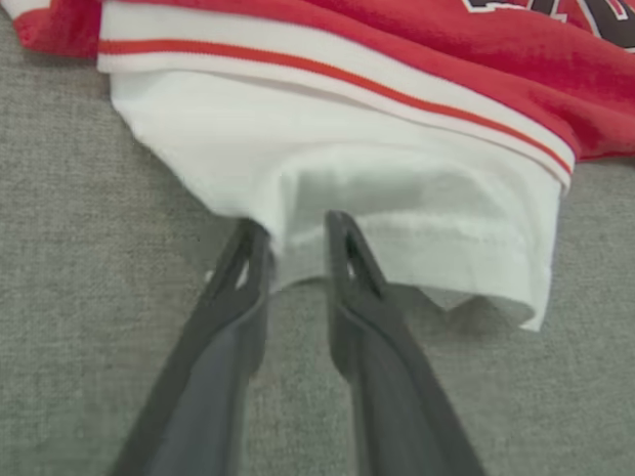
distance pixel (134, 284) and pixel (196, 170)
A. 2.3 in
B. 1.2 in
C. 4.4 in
B.
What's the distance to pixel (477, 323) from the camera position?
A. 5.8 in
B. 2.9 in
A.
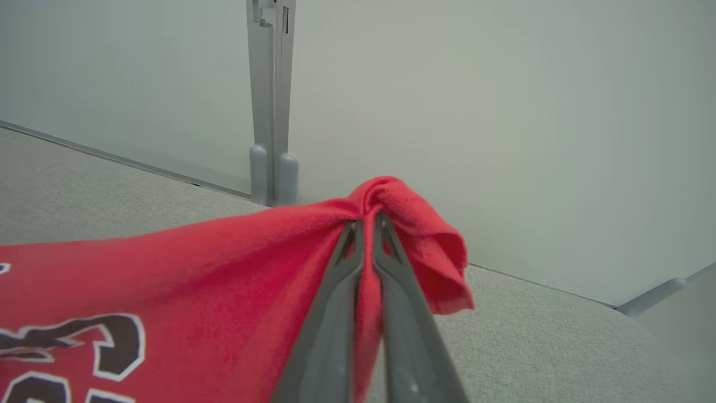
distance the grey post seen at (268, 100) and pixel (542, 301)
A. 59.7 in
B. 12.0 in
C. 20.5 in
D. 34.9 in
C.
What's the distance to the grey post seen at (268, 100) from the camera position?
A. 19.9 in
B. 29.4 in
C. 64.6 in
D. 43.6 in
A.
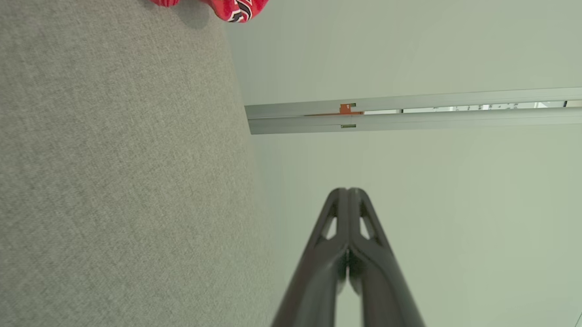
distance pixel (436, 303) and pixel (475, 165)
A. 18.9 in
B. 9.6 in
A.
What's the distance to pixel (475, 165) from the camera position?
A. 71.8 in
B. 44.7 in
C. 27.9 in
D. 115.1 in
C.
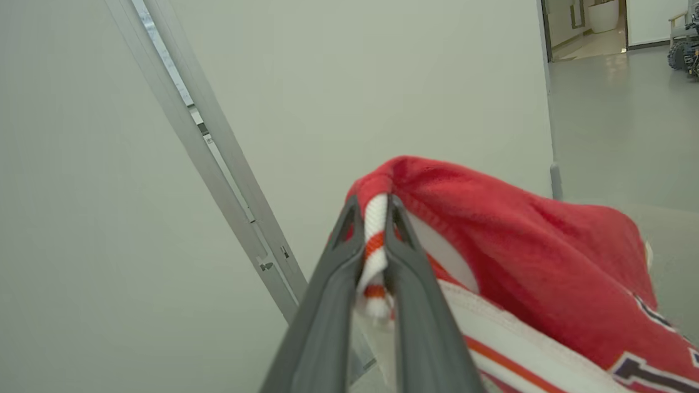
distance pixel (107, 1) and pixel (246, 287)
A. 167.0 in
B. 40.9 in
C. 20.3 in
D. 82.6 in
C.
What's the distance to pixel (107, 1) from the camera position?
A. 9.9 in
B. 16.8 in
B.
